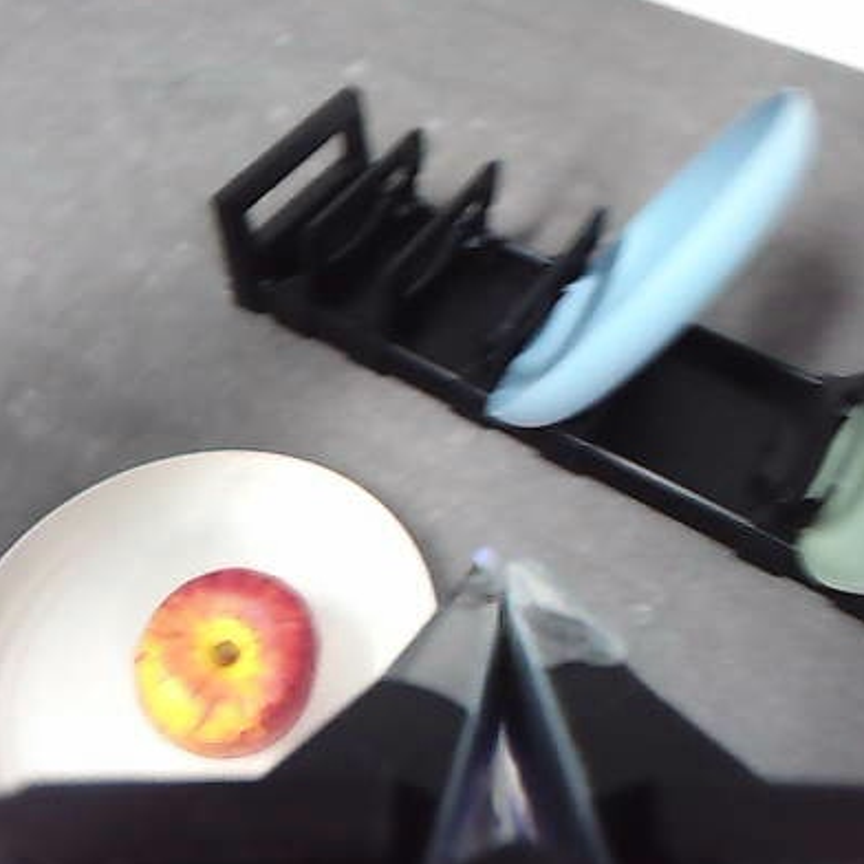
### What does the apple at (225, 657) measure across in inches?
2.6 in

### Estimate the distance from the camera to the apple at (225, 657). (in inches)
14.9 in

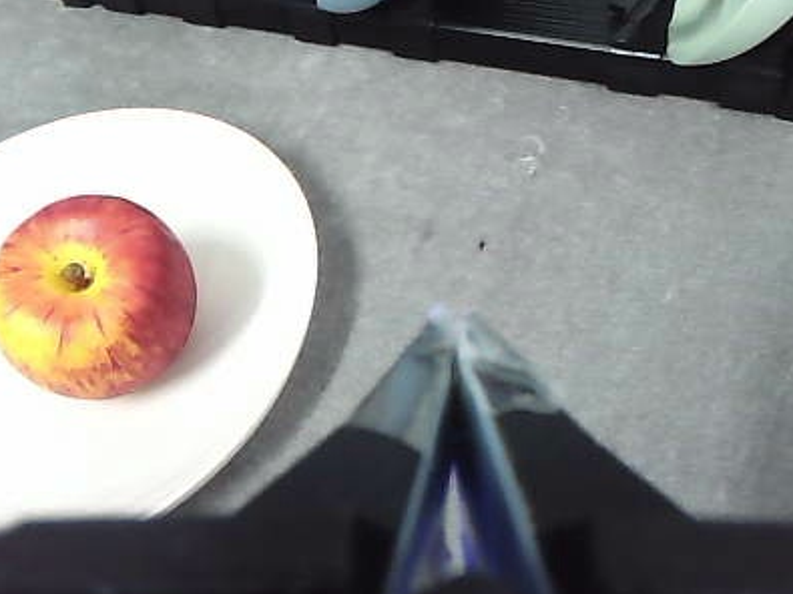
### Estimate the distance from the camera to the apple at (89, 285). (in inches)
12.6 in

